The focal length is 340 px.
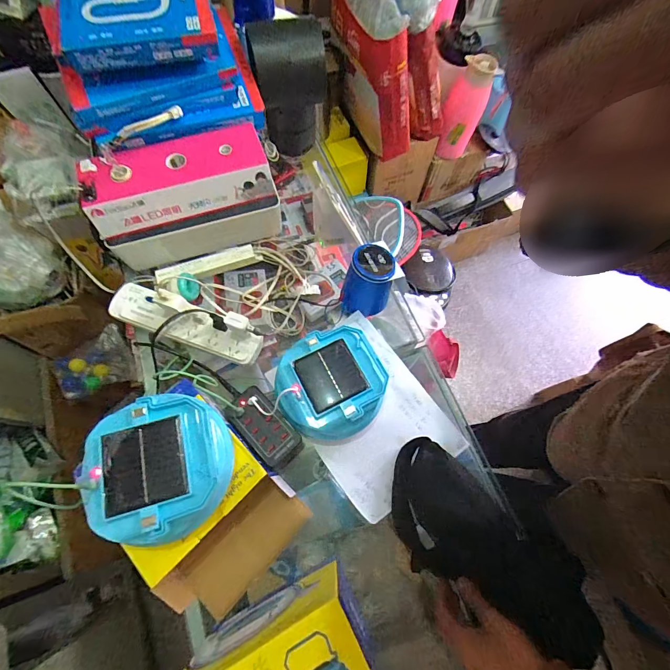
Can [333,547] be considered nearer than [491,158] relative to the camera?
Yes

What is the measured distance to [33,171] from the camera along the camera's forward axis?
813 millimetres

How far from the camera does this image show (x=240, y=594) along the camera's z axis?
48.2cm

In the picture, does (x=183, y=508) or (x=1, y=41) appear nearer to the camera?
(x=183, y=508)

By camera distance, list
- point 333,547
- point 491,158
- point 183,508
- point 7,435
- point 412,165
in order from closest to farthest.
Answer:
point 183,508 → point 333,547 → point 7,435 → point 412,165 → point 491,158

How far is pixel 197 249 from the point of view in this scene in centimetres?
66.1

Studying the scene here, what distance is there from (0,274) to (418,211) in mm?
1300

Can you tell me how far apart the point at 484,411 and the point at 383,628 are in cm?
99.6

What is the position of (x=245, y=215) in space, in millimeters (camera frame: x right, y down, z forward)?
(-160, -215, 619)

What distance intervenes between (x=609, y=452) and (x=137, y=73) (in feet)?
2.708

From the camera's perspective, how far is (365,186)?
1.338 metres

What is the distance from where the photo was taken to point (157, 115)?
0.544m

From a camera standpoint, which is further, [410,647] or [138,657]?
[138,657]

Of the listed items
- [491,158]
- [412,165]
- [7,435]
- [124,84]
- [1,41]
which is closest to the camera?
[124,84]

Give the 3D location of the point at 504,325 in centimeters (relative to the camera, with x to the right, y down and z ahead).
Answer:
(74.0, -4.0, 150.1)

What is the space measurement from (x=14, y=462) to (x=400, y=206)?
1455 millimetres

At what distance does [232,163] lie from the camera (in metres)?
0.592

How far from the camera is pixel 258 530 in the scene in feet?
1.704

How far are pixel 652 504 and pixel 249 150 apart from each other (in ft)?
2.356

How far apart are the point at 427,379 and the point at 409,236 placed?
0.780 metres

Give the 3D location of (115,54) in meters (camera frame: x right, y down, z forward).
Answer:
(-0.305, -0.389, 0.477)

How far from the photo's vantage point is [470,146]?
1280mm

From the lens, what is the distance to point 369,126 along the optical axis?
109.0 cm
